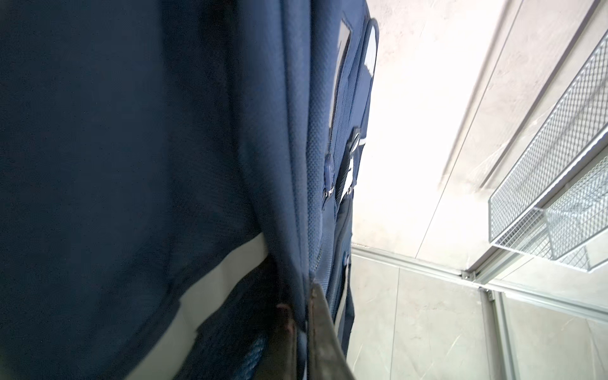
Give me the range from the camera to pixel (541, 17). 24.8 centimeters.
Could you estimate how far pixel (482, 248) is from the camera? 60.7 centimeters.
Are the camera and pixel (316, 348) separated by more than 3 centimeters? Yes.
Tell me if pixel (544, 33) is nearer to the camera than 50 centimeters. Yes.
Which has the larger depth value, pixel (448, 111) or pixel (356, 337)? Pixel (356, 337).
